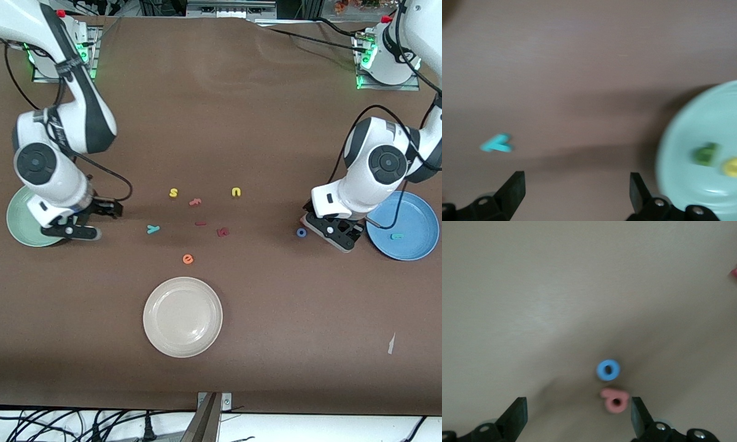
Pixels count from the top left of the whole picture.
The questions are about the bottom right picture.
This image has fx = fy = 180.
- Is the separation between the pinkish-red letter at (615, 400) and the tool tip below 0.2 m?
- Yes.
